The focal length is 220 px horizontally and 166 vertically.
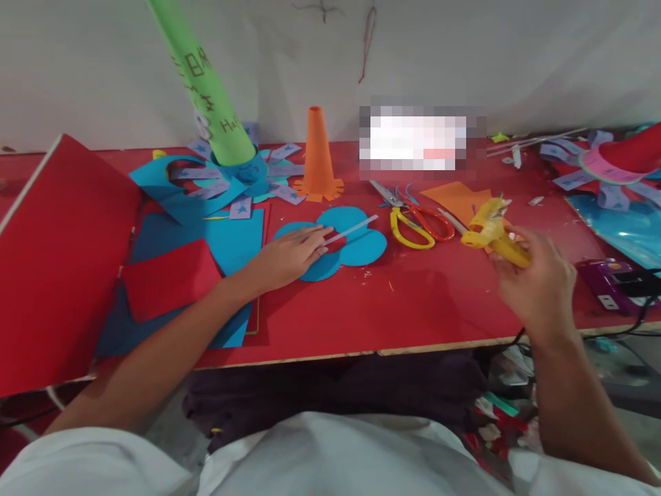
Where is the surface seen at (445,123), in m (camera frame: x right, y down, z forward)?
(0.291, -0.419, 0.564)

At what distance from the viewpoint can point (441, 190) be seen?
447 millimetres

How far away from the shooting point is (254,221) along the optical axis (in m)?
0.40

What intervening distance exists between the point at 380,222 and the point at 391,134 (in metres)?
0.41

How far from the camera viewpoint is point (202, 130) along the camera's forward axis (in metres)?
0.33

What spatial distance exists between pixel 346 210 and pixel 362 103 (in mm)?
272

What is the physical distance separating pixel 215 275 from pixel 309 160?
282 mm

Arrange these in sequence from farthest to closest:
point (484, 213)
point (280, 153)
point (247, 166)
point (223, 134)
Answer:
point (280, 153)
point (247, 166)
point (223, 134)
point (484, 213)

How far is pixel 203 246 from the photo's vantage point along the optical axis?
0.37 m

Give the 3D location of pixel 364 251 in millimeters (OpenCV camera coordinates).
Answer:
(55, 7, 350)

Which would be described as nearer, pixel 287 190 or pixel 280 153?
pixel 287 190

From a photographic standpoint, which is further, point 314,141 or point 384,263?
point 384,263

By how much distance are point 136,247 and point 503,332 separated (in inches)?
24.45

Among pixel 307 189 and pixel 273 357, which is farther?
pixel 307 189

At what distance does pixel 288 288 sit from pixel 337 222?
0.17m

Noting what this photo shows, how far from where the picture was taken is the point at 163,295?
1.078 ft

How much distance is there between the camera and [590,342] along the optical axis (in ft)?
3.42

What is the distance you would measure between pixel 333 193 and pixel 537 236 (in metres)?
0.32

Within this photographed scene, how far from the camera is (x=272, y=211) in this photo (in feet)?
1.35

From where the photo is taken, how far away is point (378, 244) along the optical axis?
350 millimetres

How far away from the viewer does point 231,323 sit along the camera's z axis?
29.4cm

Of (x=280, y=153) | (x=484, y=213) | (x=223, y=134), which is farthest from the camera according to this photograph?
(x=280, y=153)

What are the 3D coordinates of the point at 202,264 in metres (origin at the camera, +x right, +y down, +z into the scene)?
(-0.210, 0.036, 0.356)
